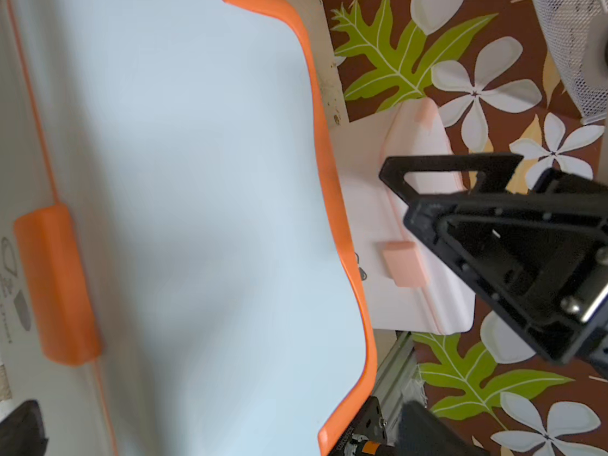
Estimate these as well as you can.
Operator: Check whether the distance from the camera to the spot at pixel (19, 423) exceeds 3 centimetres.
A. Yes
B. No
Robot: A
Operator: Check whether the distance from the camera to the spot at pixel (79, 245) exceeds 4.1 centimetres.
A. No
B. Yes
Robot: B
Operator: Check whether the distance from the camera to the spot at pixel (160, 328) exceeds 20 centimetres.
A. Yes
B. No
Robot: B
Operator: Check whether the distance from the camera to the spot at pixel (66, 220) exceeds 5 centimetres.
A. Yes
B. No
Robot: A
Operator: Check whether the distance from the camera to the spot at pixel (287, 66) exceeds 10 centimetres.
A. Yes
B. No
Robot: A
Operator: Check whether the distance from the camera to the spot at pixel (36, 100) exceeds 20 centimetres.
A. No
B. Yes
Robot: A
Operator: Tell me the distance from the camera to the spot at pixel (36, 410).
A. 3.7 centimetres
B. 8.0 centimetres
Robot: B
